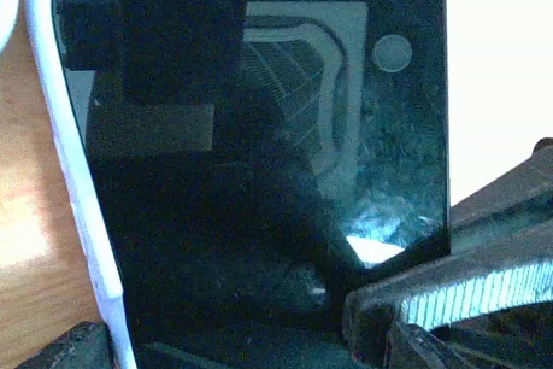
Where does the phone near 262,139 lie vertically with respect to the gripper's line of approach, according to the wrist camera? up: 4.1 cm
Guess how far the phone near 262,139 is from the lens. 8.9 cm
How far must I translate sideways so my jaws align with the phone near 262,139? right: 0.2 cm
